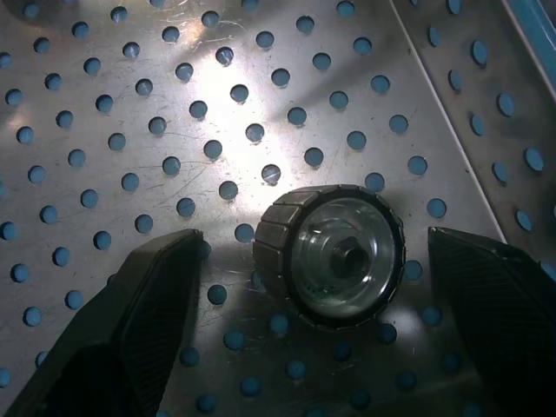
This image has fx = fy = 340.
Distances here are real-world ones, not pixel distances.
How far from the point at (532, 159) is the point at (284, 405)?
10.8 cm
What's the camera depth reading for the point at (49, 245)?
10.8 cm
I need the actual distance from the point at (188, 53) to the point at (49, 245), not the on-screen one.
7.8 cm
